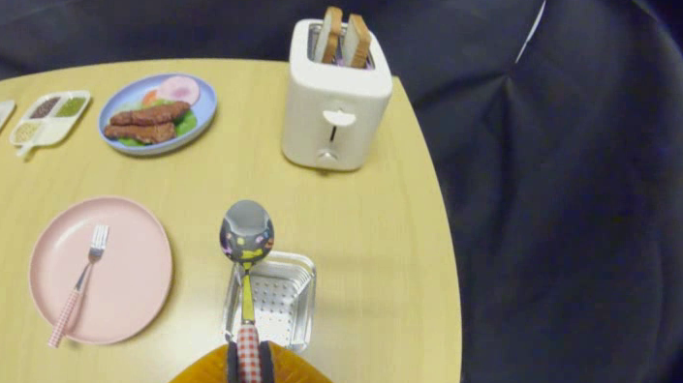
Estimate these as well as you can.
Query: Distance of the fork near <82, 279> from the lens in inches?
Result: Approximately 10.4 inches
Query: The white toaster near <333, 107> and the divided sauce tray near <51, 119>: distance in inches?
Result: Approximately 20.1 inches
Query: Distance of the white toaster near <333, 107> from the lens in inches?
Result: Approximately 13.6 inches
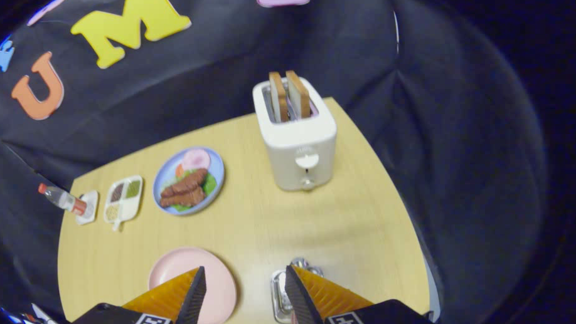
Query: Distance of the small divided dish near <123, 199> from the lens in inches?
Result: Approximately 16.4 inches
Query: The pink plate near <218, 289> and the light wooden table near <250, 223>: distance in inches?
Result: Approximately 6.7 inches
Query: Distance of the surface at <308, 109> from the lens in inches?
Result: Approximately 13.5 inches
